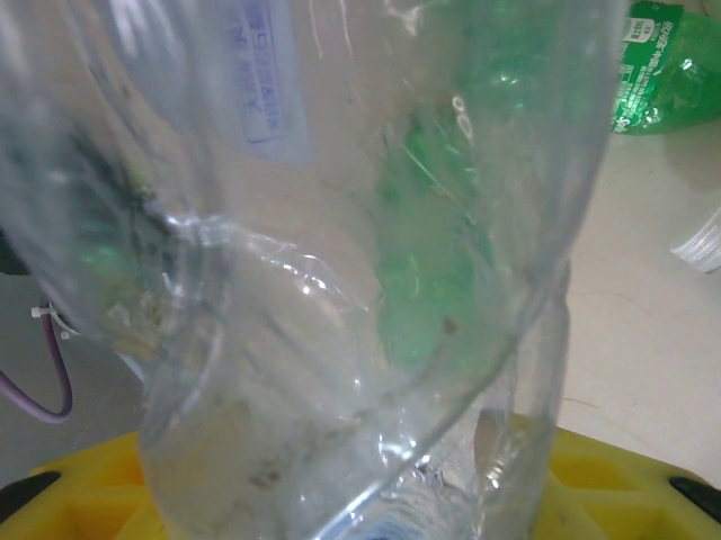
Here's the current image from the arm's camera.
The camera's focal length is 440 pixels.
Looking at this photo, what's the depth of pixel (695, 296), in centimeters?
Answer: 24cm
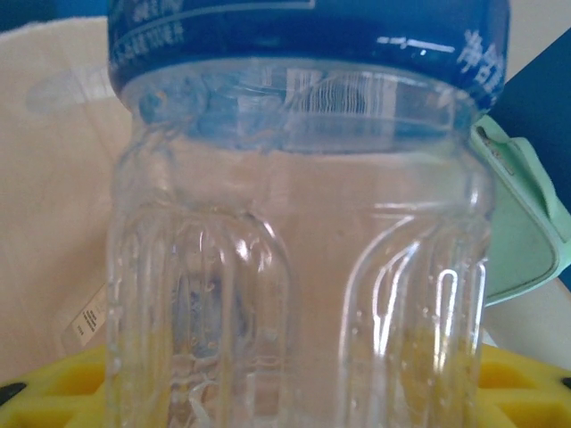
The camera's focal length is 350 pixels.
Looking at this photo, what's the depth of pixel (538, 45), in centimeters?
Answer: 48cm
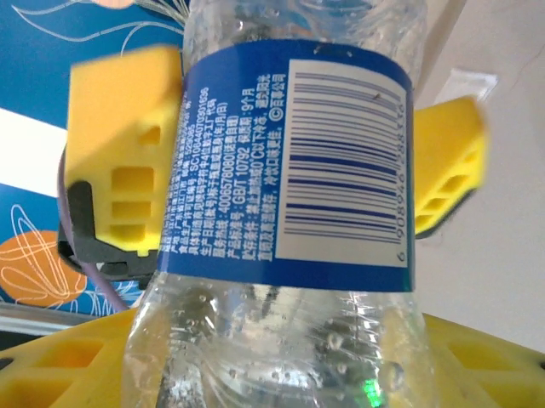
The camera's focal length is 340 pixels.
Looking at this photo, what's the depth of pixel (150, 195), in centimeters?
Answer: 9cm
